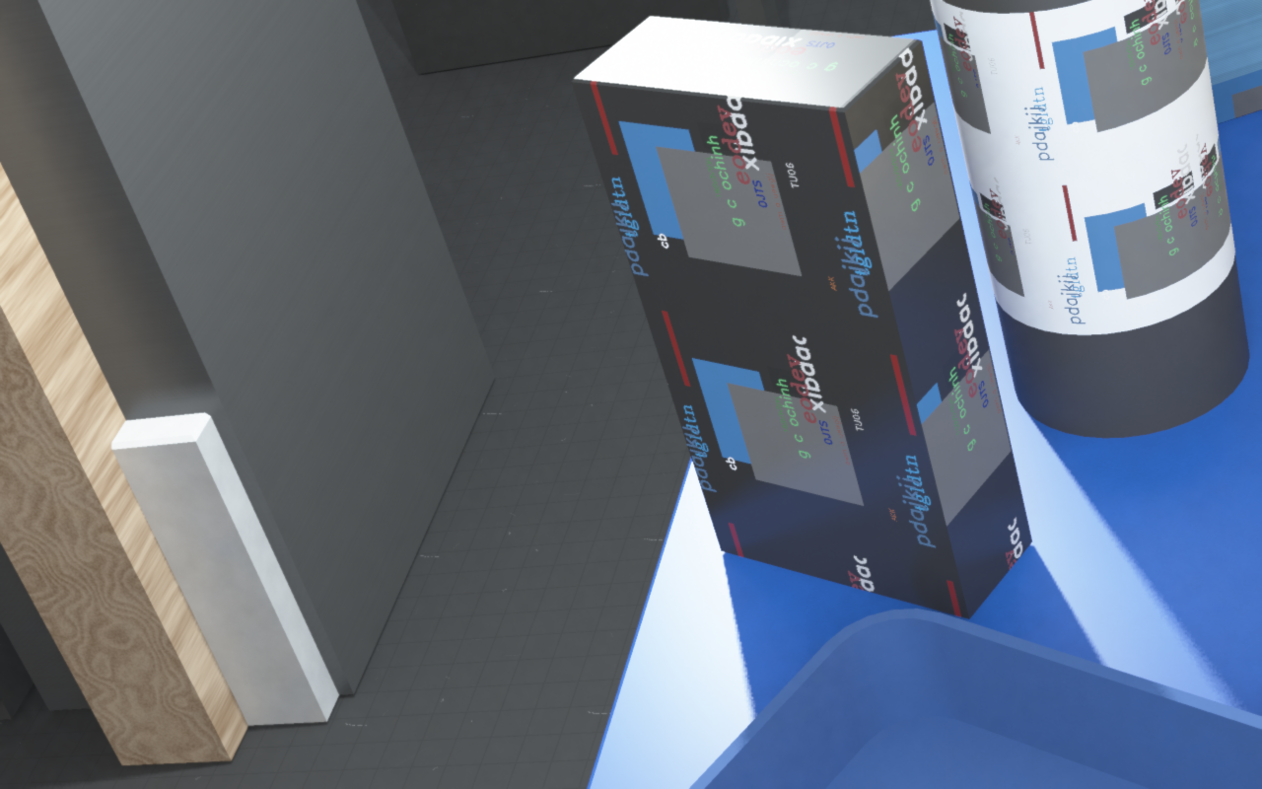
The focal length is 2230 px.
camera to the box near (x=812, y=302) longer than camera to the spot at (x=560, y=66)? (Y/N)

N

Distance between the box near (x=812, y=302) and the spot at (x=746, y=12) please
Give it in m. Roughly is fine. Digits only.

2.1

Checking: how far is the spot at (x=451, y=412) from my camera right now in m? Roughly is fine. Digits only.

2.2

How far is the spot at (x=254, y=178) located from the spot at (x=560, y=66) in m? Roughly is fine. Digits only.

1.1

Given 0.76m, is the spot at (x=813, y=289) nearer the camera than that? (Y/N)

Y

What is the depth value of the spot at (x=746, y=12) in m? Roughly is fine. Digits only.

2.6

